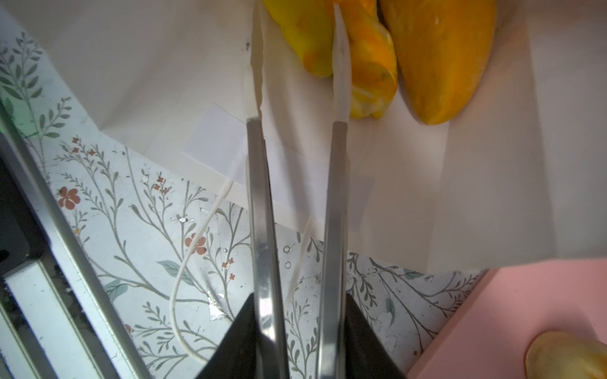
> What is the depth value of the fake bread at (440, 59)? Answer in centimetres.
14.4 cm
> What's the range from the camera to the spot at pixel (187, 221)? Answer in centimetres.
16.3 cm
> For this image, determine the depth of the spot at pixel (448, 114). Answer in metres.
0.160 m
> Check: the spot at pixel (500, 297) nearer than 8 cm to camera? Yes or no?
no
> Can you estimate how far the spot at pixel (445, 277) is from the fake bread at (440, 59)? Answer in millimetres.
170 mm
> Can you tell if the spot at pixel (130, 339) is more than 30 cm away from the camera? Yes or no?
no
